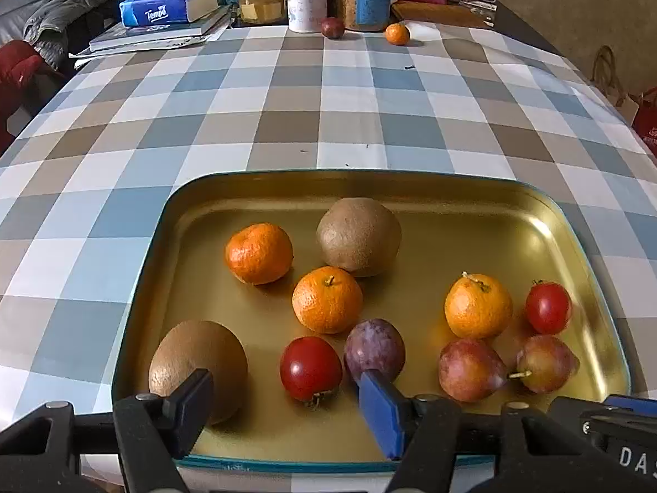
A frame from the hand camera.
Would the tomato at column 311, row 371 go between two walls 0.02 m apart? (Y/N)

N

Width of the tangerine at column 327, row 299 please.

That'd be about 0.043 m.

Between the tray and the tangerine at column 327, row 299, which is nearer the lens?

The tangerine sits closer.

